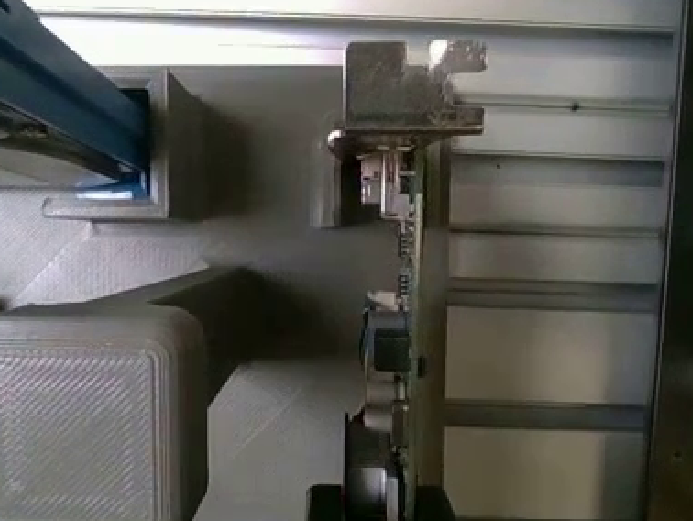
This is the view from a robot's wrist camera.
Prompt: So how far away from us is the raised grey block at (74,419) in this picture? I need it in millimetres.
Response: 83

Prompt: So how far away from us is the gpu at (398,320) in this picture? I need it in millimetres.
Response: 156

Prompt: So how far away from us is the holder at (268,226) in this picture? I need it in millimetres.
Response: 224

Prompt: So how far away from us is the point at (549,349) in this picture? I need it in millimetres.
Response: 234

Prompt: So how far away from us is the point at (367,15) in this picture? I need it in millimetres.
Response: 231

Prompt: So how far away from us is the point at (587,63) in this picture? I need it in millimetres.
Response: 232

